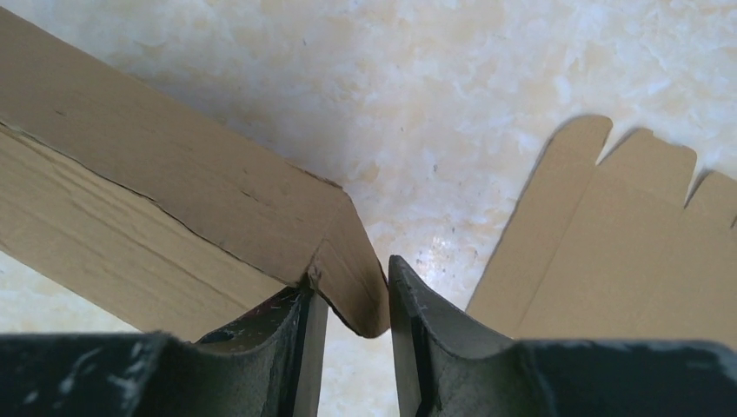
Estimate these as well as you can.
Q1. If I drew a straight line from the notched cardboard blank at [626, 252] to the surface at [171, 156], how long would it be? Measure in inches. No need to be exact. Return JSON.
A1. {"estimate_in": 15}

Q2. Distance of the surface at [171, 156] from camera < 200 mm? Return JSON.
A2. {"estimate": true}

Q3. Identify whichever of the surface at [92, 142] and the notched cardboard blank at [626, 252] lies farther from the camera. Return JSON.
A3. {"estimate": "notched cardboard blank at [626, 252]"}

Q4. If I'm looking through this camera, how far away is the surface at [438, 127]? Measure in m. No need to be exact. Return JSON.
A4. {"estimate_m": 0.33}

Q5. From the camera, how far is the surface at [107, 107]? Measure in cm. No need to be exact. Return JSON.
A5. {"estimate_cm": 14}

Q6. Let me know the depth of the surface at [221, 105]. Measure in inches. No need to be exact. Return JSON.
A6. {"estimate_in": 13}

